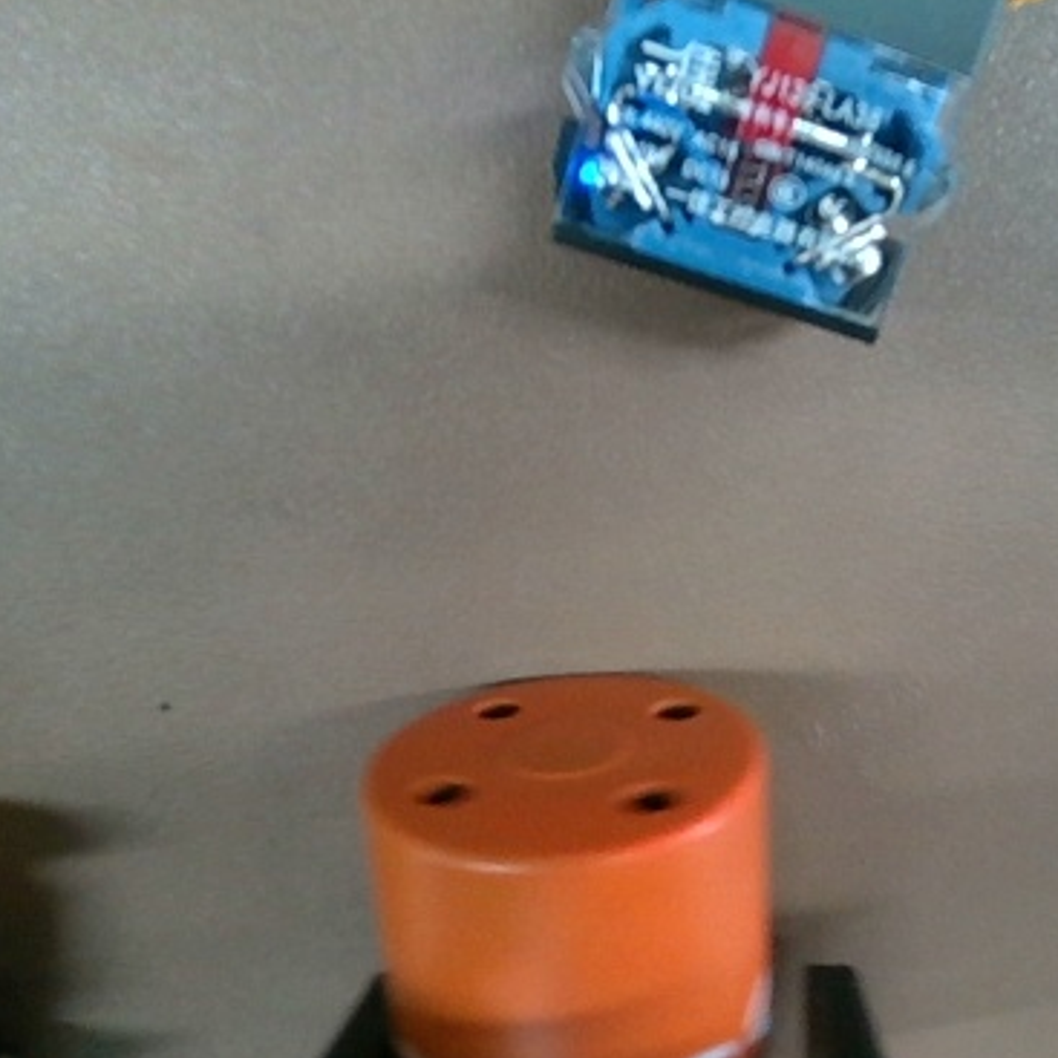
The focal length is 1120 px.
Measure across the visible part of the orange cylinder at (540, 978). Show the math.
True size ≈ 4.2 cm
Edge pixels: (387, 978), (768, 978)
Size in pixels = 768 - 387 = 381 px
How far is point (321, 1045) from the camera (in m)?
0.164
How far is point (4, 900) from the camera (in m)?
0.154
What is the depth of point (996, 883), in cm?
16.0
